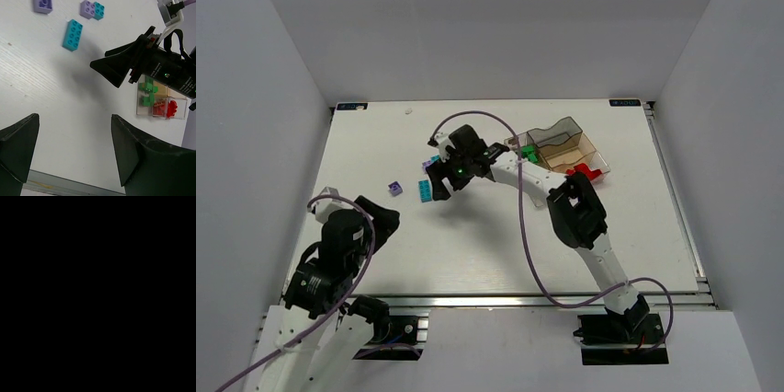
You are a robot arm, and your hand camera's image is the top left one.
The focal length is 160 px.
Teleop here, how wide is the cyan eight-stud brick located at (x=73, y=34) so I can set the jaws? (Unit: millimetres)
Something like 37 mm.

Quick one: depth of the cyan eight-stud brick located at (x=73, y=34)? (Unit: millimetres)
367 mm, roughly.

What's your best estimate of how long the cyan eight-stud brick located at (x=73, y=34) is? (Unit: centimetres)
around 6.8 cm

